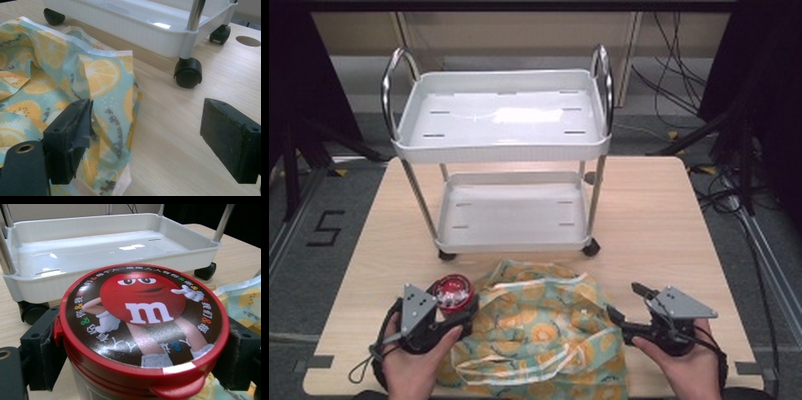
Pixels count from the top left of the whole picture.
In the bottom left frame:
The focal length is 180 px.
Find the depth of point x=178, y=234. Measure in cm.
Approximately 38.1 cm
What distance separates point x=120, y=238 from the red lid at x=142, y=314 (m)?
Approximately 0.346 m
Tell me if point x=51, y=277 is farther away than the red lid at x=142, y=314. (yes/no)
Yes
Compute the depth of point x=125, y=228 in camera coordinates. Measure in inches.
Approximately 16.1 in
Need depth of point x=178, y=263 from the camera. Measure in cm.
Approximately 26.9 cm
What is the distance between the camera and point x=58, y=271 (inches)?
Approximately 10.1 in
